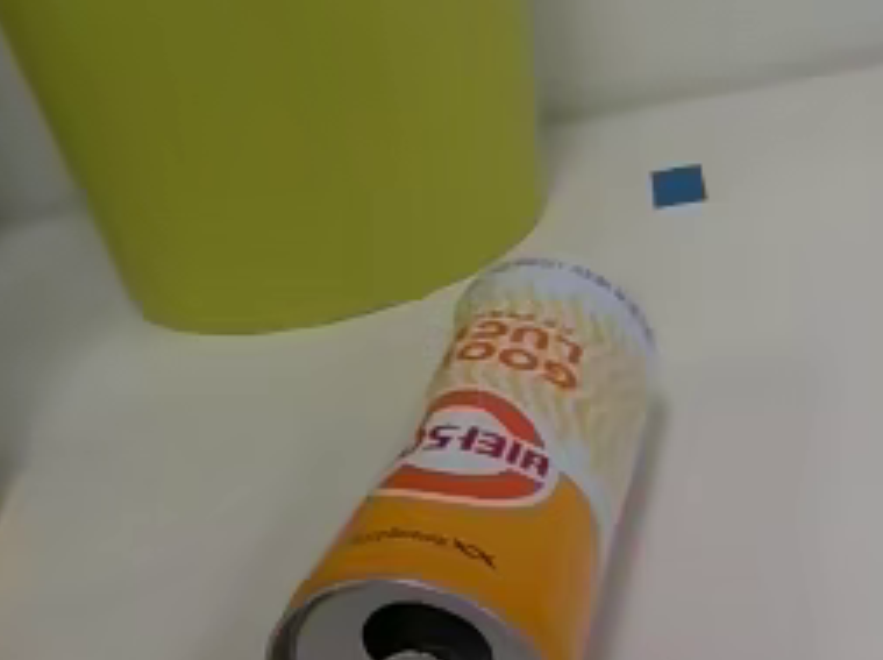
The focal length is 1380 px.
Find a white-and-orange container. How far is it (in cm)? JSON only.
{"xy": [451, 633], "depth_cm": 23.1}
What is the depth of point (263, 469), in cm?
36.8
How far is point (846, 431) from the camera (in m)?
0.335
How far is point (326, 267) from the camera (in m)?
0.437
